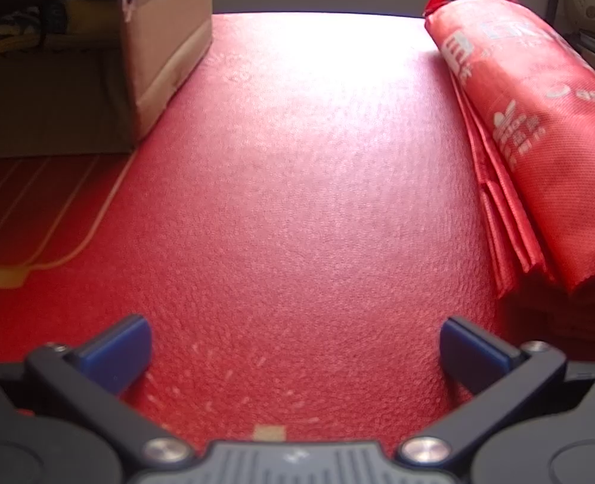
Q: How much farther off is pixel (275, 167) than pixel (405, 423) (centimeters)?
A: 11.3 cm
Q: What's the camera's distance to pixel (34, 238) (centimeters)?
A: 20.2 cm
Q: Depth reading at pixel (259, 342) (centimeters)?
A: 16.3 cm
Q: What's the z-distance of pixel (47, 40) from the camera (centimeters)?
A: 32.0 cm
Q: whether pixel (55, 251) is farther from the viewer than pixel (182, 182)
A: nope
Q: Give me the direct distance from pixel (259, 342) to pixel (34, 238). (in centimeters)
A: 13.5 cm
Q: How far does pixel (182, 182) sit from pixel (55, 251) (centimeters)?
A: 8.0 cm
